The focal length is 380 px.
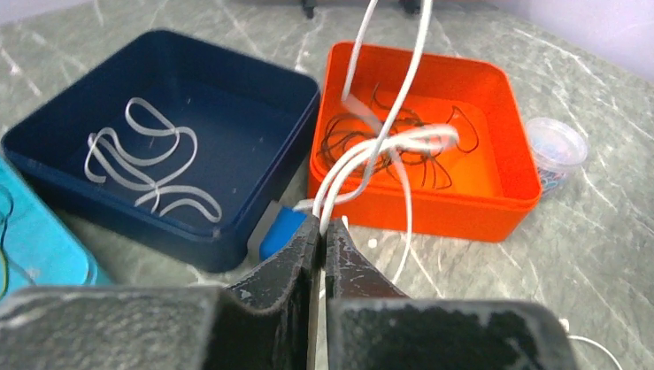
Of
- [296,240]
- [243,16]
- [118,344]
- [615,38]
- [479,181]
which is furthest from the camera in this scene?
[615,38]

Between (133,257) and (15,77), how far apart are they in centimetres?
26.0

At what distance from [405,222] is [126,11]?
443 mm

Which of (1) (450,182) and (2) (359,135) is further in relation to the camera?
(2) (359,135)

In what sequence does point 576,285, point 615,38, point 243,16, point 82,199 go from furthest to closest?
point 615,38 → point 243,16 → point 576,285 → point 82,199

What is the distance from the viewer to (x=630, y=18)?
0.532m

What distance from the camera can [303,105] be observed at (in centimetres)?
37.9

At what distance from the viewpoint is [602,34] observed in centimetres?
56.6

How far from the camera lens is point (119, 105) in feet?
1.212

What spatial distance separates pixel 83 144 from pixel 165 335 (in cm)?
37.6

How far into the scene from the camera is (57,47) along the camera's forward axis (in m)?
0.432

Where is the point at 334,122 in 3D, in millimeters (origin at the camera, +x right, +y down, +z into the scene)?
(9, -64, 394)

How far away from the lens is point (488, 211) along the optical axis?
0.952 ft

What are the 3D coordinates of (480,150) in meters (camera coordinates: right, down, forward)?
(0.159, -0.035, 0.390)

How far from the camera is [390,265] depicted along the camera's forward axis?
1.002 feet

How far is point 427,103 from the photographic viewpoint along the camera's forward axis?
42.8cm

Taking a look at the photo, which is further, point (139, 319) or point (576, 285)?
point (576, 285)

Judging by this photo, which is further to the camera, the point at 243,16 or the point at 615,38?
the point at 615,38

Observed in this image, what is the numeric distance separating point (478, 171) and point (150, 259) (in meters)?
0.302

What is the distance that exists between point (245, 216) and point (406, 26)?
1.319ft

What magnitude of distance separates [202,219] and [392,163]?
0.175m

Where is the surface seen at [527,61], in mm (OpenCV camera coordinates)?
(274, -169, 508)

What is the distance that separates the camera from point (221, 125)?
0.379 m
